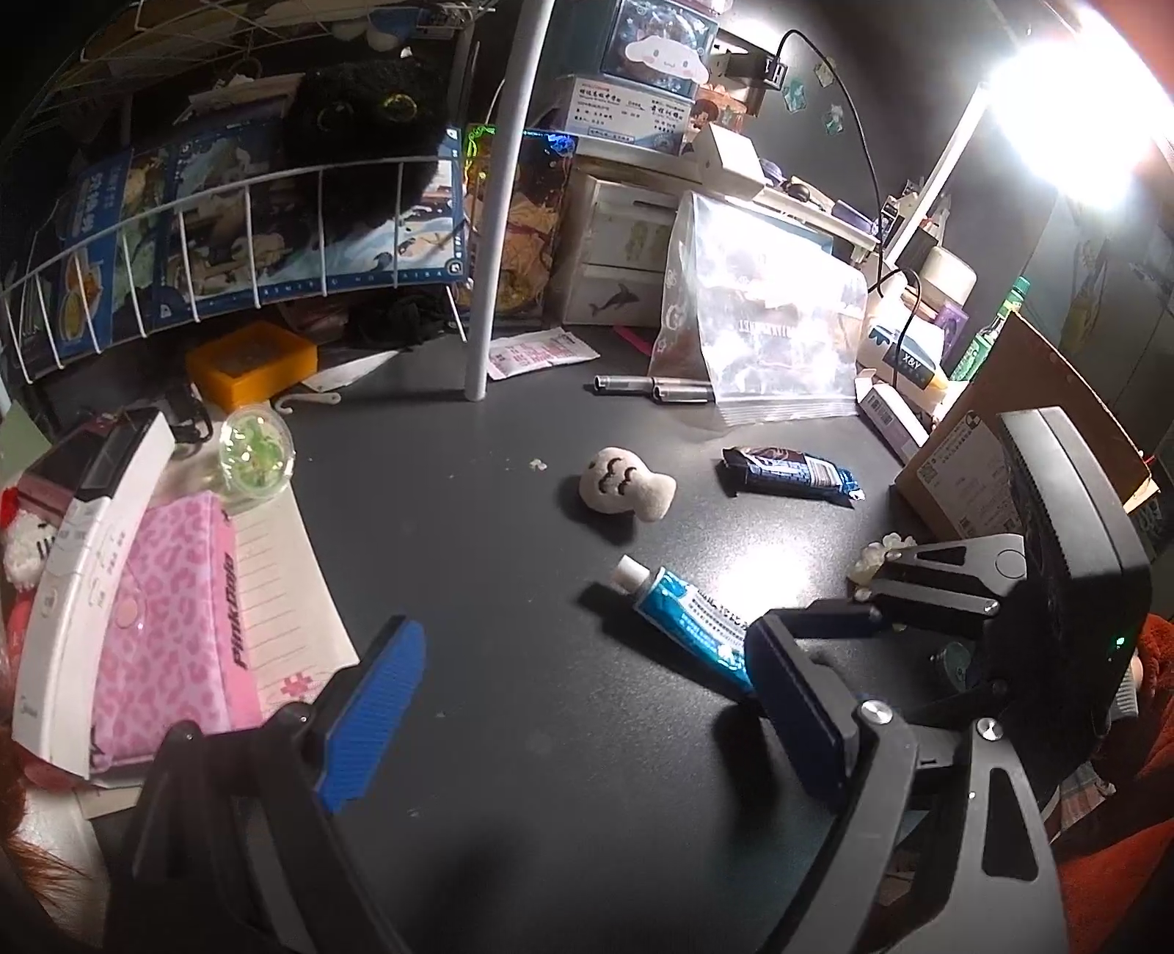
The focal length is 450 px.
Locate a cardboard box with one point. x=961, y=470
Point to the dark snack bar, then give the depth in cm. x=789, y=474, 26.5 cm
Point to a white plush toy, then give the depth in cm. x=624, y=489, 21.7 cm
